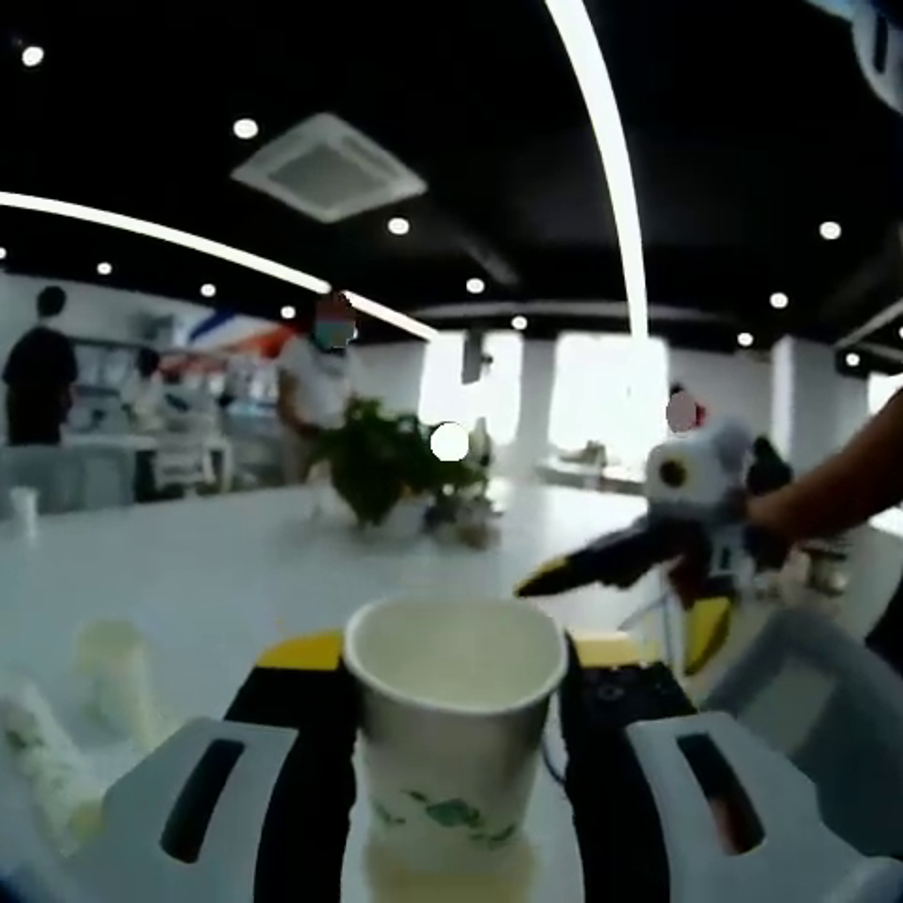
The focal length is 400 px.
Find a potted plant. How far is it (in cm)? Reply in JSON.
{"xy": [379, 456], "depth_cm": 74.8}
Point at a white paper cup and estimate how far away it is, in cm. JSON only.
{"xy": [458, 678], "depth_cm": 10.7}
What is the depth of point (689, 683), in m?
0.341
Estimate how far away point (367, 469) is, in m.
0.783
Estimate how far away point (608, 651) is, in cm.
8.4
